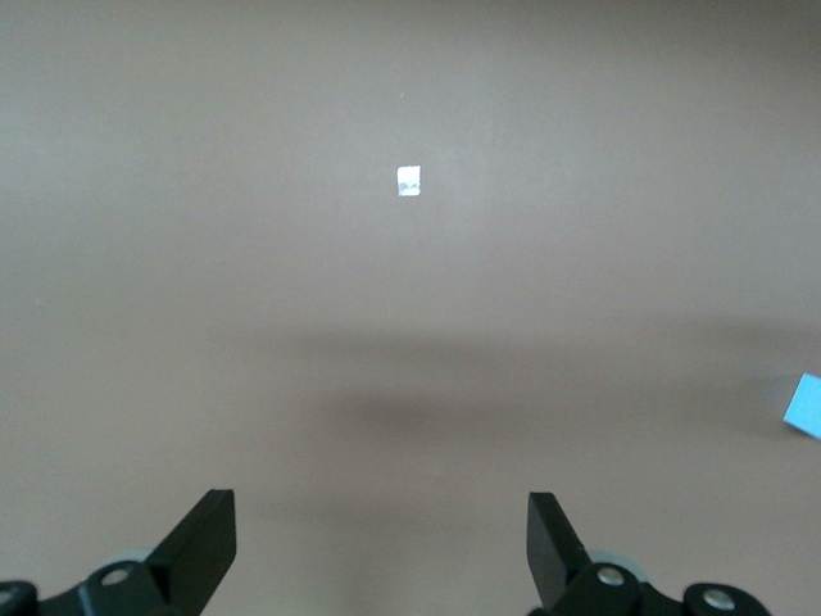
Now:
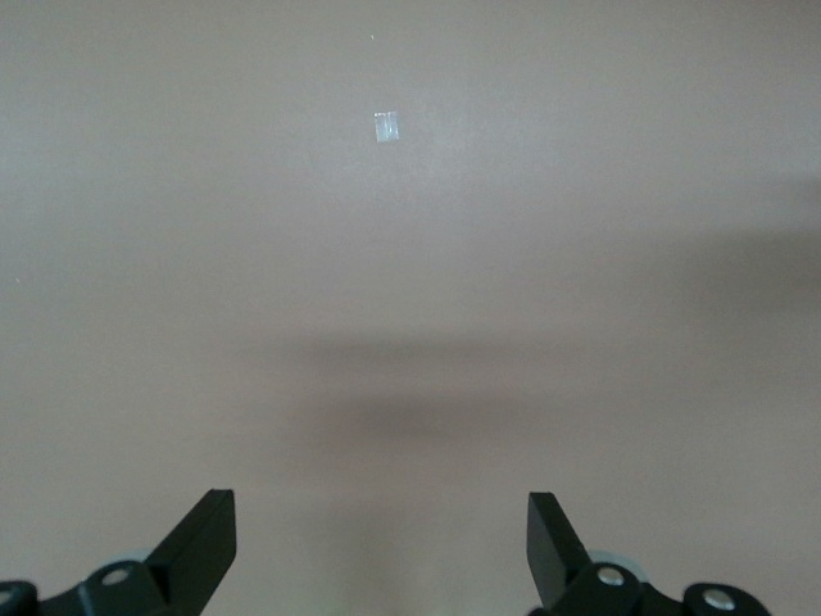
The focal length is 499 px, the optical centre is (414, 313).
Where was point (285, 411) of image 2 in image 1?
[287, 446]
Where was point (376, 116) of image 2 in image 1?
[399, 169]
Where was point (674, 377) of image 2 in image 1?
[671, 444]
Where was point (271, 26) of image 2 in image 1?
[305, 77]
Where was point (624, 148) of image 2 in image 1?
[637, 219]
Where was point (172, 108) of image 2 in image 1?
[202, 147]
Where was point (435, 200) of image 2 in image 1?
[450, 255]
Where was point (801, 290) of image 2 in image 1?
[801, 369]
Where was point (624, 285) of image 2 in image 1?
[628, 350]
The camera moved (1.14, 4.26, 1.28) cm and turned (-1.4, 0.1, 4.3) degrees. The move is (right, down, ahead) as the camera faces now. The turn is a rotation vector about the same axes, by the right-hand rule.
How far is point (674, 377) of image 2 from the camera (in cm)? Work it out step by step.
Match in image 1: (671, 444)
Lens distortion: small
Corrected for the turn = (671, 444) rotated by (1.4, -0.1, -4.3) degrees = (677, 412)
Parallax in y = 412 - 377 = 35 px
Pixels from centre = 412 - 313 = 99 px
Depth = (focal length * move down - pixels from centre * move ahead) / parallax = (499 * 4.26 - 99 * 1.28) / 35 = (2125.74 - 126.72) / 35 = 1999.02 / 35 = 57.1 cm
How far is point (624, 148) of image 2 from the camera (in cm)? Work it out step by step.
Match in image 1: (637, 219)
Lens distortion: small
Corrected for the turn = (637, 219) rotated by (1.4, -0.1, -4.3) degrees = (629, 190)
Parallax in y = 190 - 148 = 42 px
Pixels from centre = 190 - 313 = -123 px
Depth = (focal length * move down - pixels from centre * move ahead) / parallax = (499 * 4.26 - (-123) * 1.28) / 42 = (2125.74 - (-157.44)) / 42 = 2283.18 / 42 = 54.4 cm
